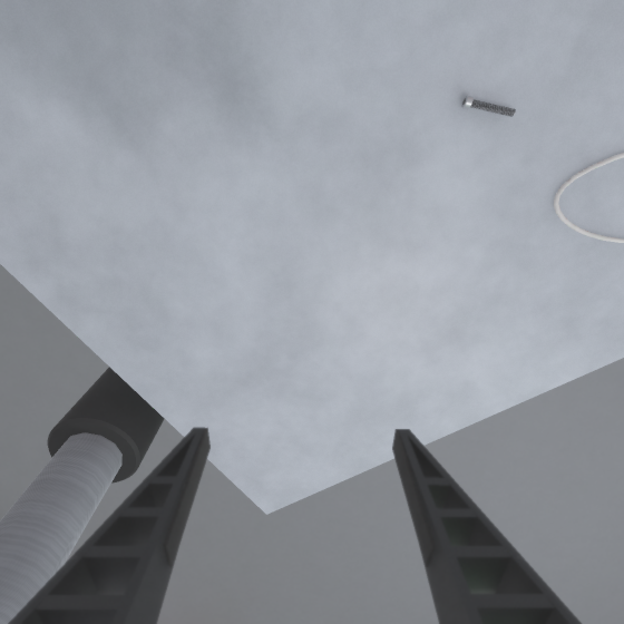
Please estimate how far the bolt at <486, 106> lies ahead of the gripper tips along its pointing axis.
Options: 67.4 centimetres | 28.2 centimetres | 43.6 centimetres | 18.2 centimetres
18.2 centimetres

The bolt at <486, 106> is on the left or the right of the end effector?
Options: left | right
right

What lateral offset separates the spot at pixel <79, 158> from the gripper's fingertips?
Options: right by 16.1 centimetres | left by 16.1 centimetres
left by 16.1 centimetres

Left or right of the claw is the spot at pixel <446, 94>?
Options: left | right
right

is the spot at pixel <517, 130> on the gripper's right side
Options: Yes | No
Yes

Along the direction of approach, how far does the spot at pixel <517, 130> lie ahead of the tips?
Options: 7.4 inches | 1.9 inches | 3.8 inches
7.4 inches

